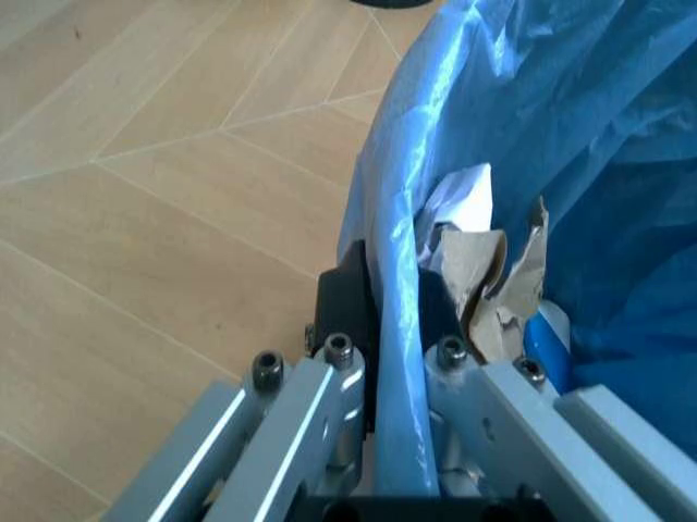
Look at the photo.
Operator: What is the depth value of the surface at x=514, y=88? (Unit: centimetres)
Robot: 15.9 centimetres
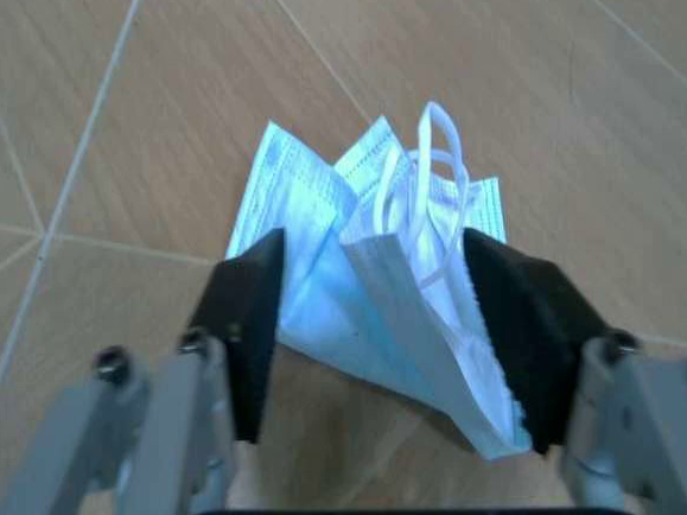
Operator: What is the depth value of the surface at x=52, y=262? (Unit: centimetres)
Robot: 17.3 centimetres
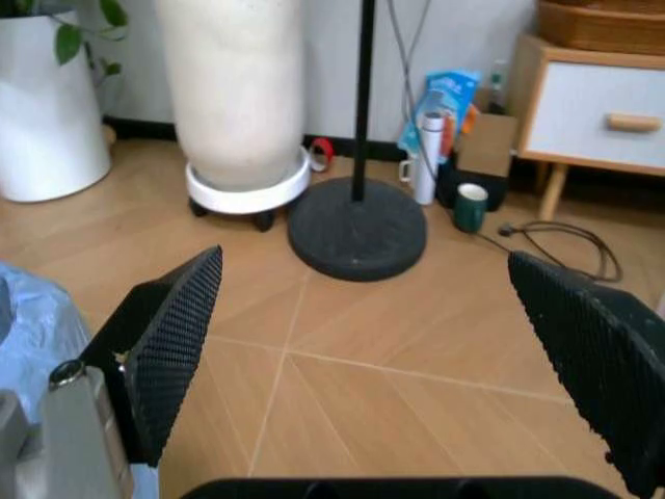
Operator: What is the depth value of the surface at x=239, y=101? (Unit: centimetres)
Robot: 85.2 centimetres
